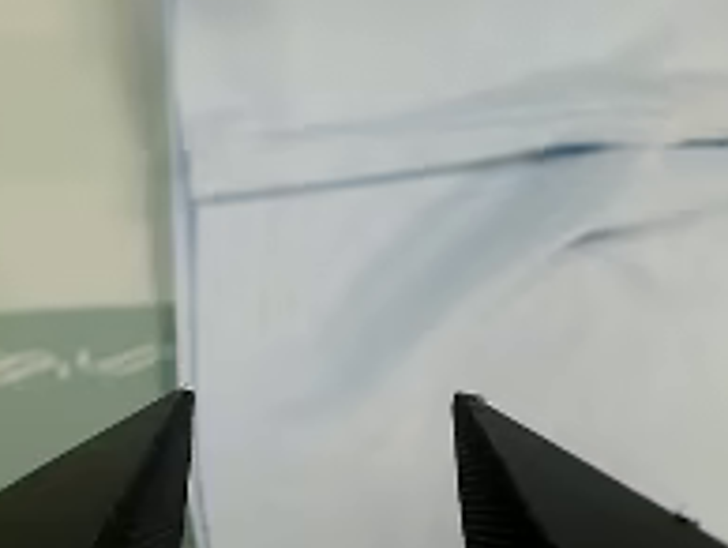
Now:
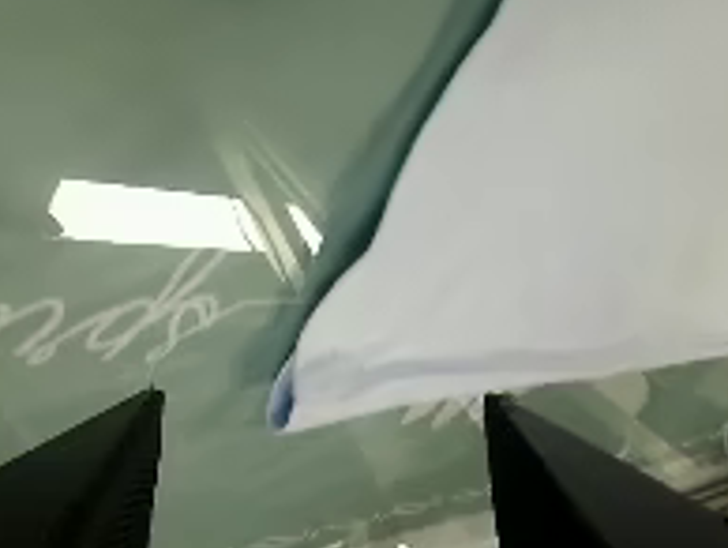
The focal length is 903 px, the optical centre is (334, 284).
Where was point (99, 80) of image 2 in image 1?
out of view
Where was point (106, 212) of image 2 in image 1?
out of view
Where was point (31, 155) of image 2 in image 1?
out of view
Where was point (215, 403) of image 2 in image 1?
out of view
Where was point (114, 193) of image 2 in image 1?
out of view
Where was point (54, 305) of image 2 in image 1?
out of view
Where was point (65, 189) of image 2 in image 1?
out of view
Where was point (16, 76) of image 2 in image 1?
out of view
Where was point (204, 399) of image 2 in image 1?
out of view
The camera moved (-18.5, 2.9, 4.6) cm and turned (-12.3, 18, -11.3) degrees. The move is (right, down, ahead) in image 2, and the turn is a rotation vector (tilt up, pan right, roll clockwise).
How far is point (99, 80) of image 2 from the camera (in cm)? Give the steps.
Same point in image 1: out of view, so can't triangulate
Depth by eye ≈ 15.9 cm
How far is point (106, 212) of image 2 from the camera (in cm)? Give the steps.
Same point in image 1: out of view, so can't triangulate
Depth by eye ≈ 17.9 cm
